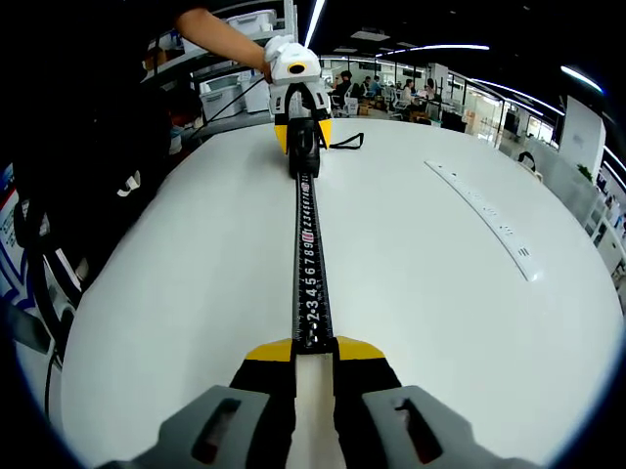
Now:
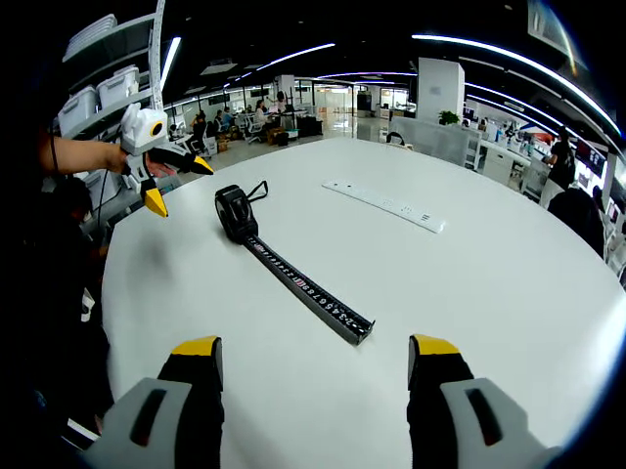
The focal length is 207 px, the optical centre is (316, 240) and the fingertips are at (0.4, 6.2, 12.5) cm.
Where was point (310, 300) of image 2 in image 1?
[298, 259]
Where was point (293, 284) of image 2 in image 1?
[299, 235]
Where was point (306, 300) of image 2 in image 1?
[296, 257]
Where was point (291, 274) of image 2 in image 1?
[309, 224]
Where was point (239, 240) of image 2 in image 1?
[293, 174]
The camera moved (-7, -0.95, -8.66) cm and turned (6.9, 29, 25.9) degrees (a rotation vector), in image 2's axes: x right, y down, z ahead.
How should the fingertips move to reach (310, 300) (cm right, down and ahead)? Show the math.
Same point in image 1: (298, 259)
Lens distortion: small
With the camera's turn undone = (298, 259) rotated by (-6.9, -29, -25.9) degrees = (199, 324)
Disparity in x = 199 - 310 = -111 px
Pixels from centre = 199 - 316 = -117 px
Depth = (focal length * move right - pixels from centre * move ahead) / disparity = (207 * (-7) - (-117) * (-8.66)) / (-111) = (-1449 - 1013.22) / (-111) = -2462.22 / (-111) = 22.2 cm
Right of the camera ~ -0.7 cm
Down from the camera ~ 6.6 cm
Offset = (right, down, depth) - fingertips = (-0.7, 6.6, 22.2) - (0.4, 6.2, 12.5) = (-1.1, 0.4, 9.7) cm
Between the fingers? no
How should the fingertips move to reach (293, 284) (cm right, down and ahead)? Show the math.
Same point in image 1: (299, 235)
Lens distortion: small
With the camera's turn undone = (299, 235) rotated by (-6.9, -29, -25.9) degrees = (187, 298)
Disparity in x = 187 - 293 = -106 px
Pixels from centre = 187 - 316 = -129 px
Depth = (focal length * move right - pixels from centre * move ahead) / disparity = (207 * (-7) - (-129) * (-8.66)) / (-106) = (-1449 - 1117.14) / (-106) = -2566.14 / (-106) = 24.2 cm
Right of the camera ~ -2.7 cm
Down from the camera ~ 5.3 cm
Offset = (right, down, depth) - fingertips = (-2.7, 5.3, 24.2) - (0.4, 6.2, 12.5) = (-3.1, -0.9, 11.7) cm
Between the fingers? no
